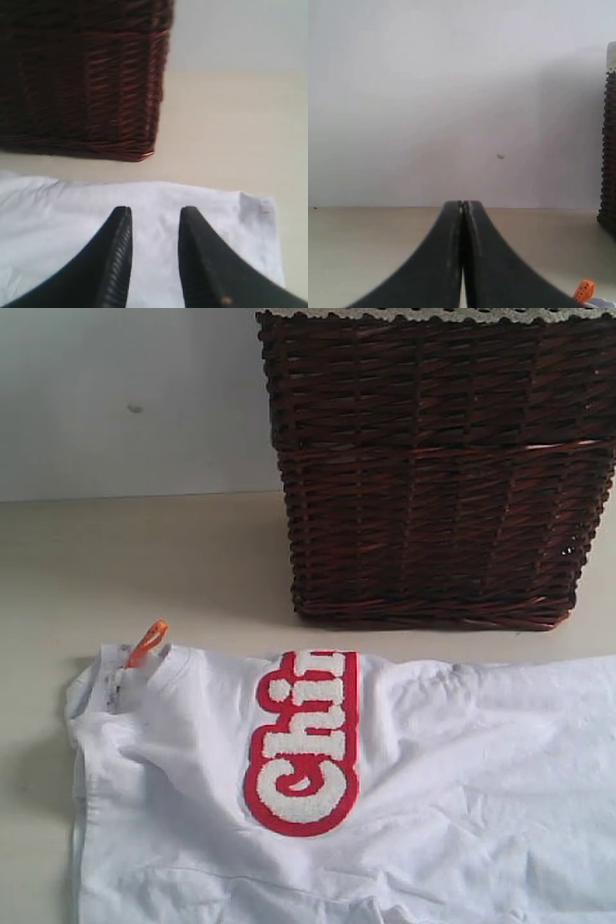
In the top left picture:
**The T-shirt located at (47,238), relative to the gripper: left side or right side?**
Left

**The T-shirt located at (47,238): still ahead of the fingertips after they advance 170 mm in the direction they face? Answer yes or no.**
Yes

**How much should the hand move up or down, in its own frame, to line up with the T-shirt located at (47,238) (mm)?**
Down 180 mm

